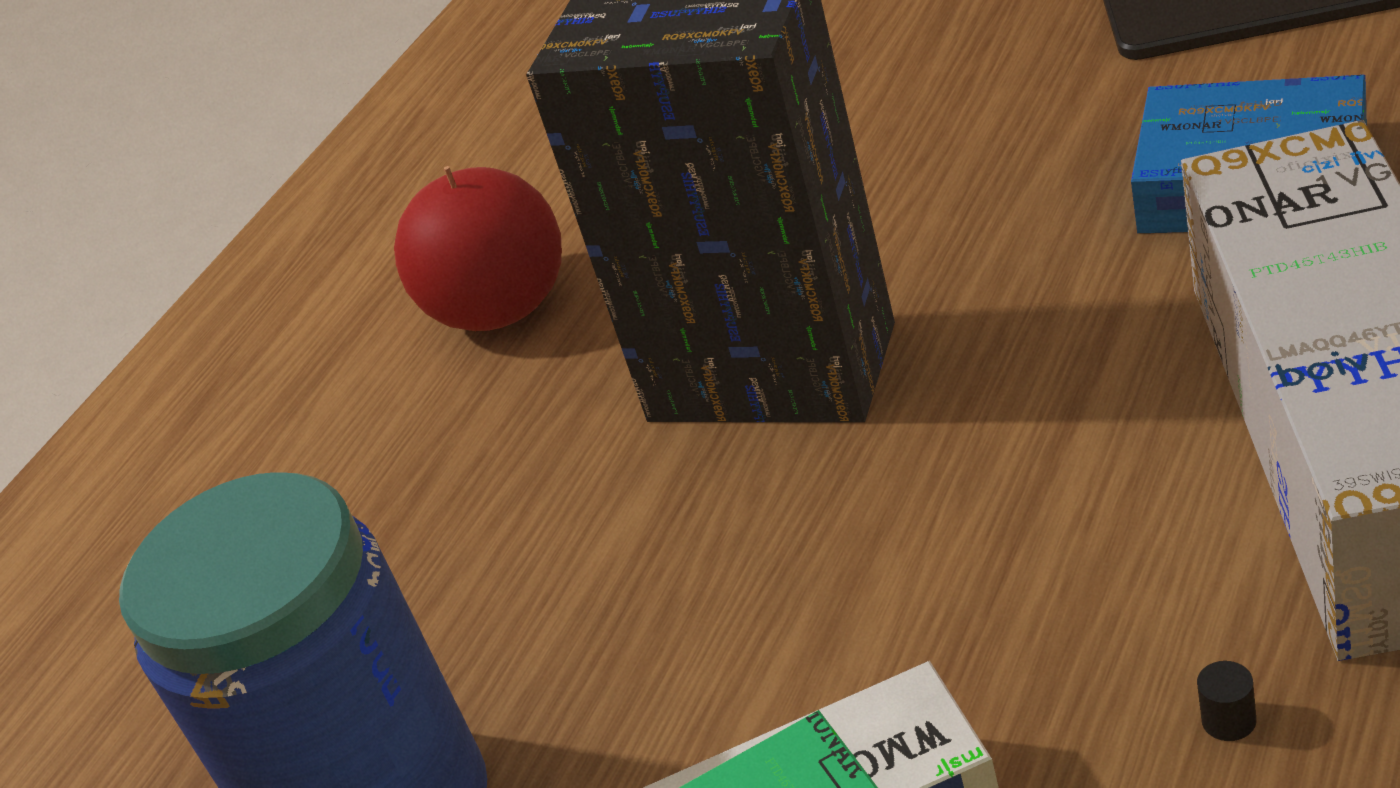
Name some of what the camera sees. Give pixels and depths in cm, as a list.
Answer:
- jar (291, 645): 56.3 cm

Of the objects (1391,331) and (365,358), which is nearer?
(1391,331)

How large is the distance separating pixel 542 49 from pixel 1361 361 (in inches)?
11.97

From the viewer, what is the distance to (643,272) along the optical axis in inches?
28.95

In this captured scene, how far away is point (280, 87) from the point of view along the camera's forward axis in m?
2.94

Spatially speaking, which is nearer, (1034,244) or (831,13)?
(1034,244)

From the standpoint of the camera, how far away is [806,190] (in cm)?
68.8

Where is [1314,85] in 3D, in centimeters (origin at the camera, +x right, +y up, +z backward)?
(25.9, 13.0, -80.9)

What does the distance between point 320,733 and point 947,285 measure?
1.158 feet

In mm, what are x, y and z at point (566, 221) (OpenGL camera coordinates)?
(-64, 83, -922)

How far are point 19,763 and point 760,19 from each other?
39.5 cm

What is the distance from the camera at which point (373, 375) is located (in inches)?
34.03

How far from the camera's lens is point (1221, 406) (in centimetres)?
71.7

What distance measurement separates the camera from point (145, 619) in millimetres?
568

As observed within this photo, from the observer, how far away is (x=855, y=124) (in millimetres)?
925

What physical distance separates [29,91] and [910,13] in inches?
98.31

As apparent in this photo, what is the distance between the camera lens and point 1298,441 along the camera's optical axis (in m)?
0.60

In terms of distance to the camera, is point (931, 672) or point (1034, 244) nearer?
point (931, 672)
